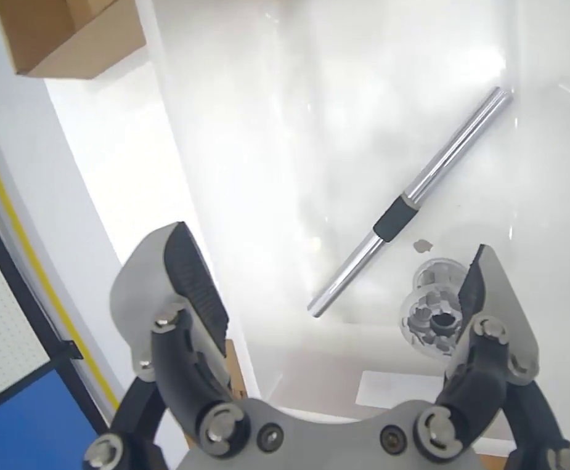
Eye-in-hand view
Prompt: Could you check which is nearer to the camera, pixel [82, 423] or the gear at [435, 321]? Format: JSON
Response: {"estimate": "gear at [435, 321]"}

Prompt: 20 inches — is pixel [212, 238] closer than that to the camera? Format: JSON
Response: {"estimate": true}

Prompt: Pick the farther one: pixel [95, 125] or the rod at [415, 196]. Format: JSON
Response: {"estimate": "pixel [95, 125]"}

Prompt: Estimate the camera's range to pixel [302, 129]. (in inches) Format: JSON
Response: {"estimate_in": 8.7}

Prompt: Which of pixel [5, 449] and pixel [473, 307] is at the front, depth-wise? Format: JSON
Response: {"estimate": "pixel [473, 307]"}

